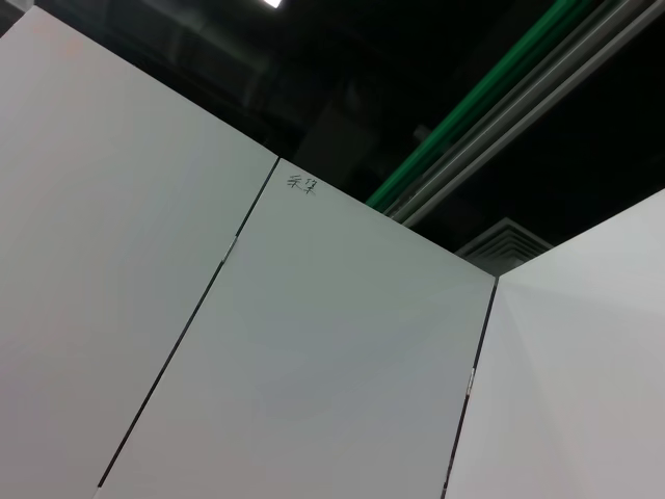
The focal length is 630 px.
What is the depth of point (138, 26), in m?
2.68
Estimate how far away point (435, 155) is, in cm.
247.9
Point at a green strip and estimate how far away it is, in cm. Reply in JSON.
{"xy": [423, 160], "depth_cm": 251.6}
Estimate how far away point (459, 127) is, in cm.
232.2
